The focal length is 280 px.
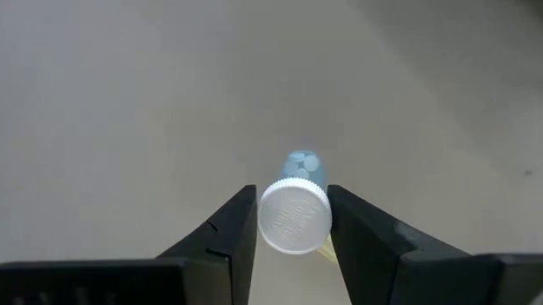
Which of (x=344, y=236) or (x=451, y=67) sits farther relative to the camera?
(x=451, y=67)

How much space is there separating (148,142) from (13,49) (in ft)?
0.351

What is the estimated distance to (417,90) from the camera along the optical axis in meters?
0.163

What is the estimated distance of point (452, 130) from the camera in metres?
0.163

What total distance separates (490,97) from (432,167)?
50 millimetres

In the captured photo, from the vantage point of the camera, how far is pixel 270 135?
173mm

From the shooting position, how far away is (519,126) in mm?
160

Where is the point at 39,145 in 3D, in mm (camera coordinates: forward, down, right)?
(186, -5, -154)

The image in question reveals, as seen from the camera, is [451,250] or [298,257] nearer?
[451,250]

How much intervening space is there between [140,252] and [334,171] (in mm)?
138

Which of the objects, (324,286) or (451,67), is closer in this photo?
(451,67)

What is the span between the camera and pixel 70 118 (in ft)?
0.599

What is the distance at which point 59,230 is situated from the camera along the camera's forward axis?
19.2cm

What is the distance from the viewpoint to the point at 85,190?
7.37 inches

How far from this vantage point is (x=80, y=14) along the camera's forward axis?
0.175m

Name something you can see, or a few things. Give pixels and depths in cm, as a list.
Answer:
- white-capped bottle (295, 213): 9.1 cm

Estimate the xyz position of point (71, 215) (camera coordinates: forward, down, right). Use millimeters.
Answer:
(190, 43, -135)

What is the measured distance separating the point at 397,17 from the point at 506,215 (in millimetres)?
133
